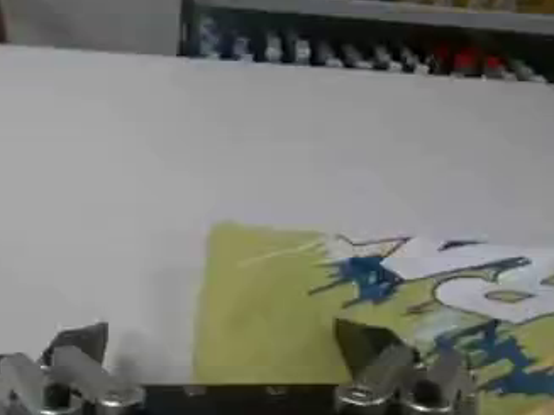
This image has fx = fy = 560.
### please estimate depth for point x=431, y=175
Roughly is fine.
17 in.

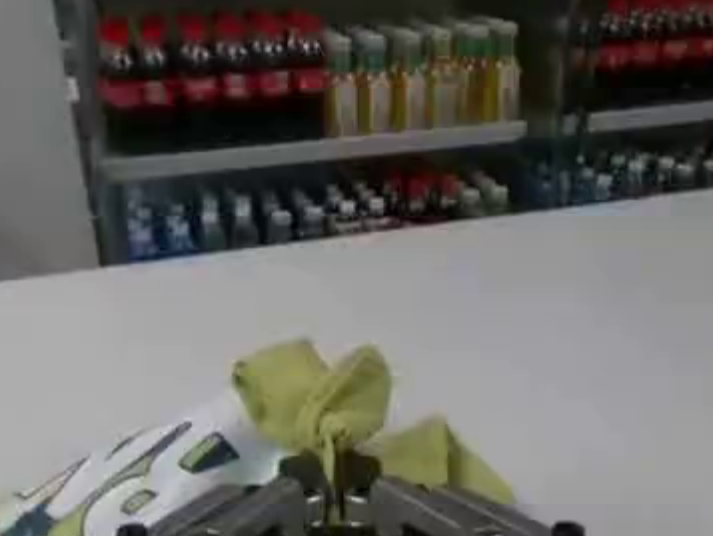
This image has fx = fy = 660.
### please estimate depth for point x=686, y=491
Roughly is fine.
13 in.

